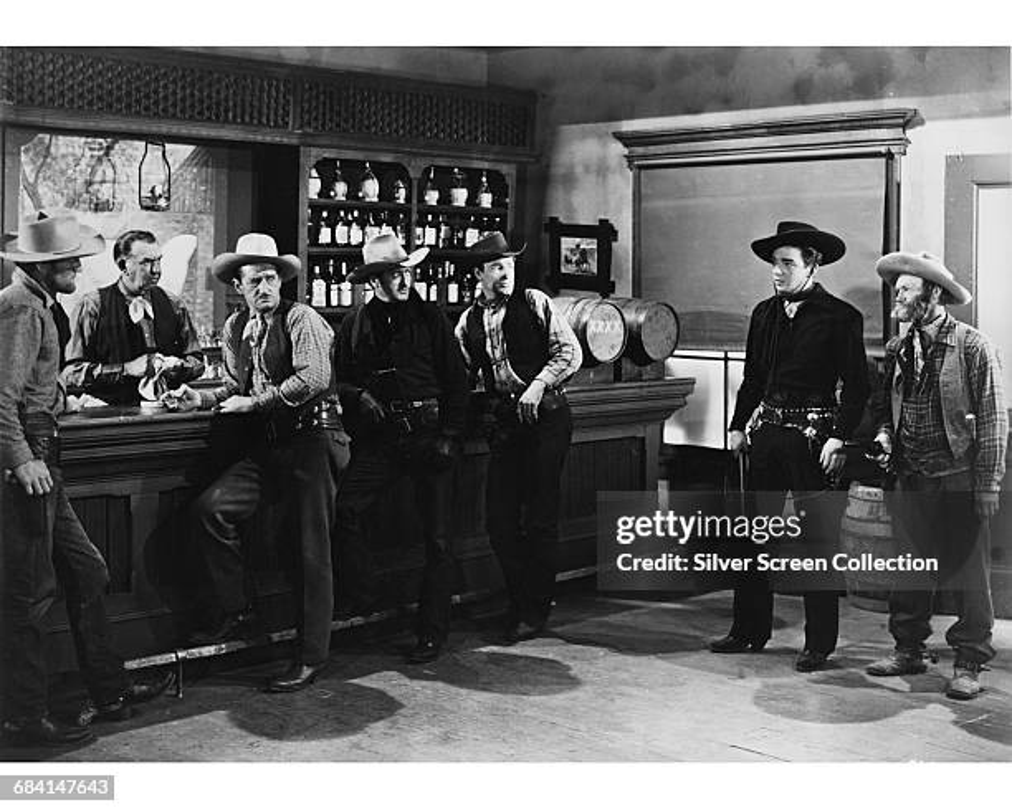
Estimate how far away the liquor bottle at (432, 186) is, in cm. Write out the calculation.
Opposite edges: (431, 166), (431, 206)
Physical size ≈ 21.7 cm
Size in the image = 206 - 166 = 40 px
Focal length ≈ 1390 px
Depth = focal length · physical size / size in the image = 1390 · 21.7 / 40 = 754.1 cm
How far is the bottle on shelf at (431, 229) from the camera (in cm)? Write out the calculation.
Opposite edges: (430, 214), (430, 247)
Physical size ≈ 17.9 cm
Size in the image = 247 - 214 = 33 px
Depth = focal length · physical size / size in the image = 1390 · 17.9 / 33 = 754.0 cm
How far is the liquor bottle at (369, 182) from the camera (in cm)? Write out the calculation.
Opposite edges: (369, 162), (365, 202)
Physical size ≈ 21.0 cm
Size in the image = √((369 - 365)² + (202 - 162)²) = 40 px
Depth = focal length · physical size / size in the image = 1390 · 21.0 / 40 = 729.8 cm
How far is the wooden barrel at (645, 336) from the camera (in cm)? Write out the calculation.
Opposite edges: (610, 299), (672, 355)
Physical size ≈ 36.2 cm
Size in the image = √((672 - 610)² + (355 - 299)²) = 84 px
Depth = focal length · physical size / size in the image = 1390 · 36.2 / 84 = 599.0 cm
